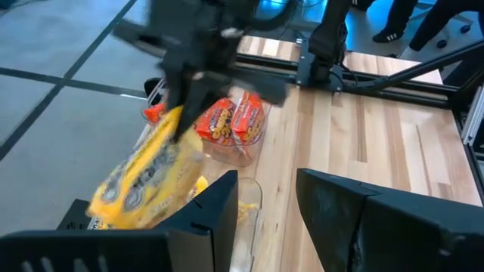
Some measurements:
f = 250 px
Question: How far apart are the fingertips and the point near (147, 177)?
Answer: 5.9 in.

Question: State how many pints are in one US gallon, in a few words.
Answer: Eight pints

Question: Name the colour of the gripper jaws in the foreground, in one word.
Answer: Black

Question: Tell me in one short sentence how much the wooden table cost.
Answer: I can't tell the table's price from a photo.

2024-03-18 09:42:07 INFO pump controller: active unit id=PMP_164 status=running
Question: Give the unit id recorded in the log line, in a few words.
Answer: PMP_164

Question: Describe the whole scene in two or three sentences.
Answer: A robot arm holds a blurry, mostly yellow packet beside a light wooden tabletop, with the dark jaws of another gripper in the foreground. Clear containers on the table hold packets, some of them red-orange. Behind the table are a grey tiled floor and parts of people's legs and shoes.

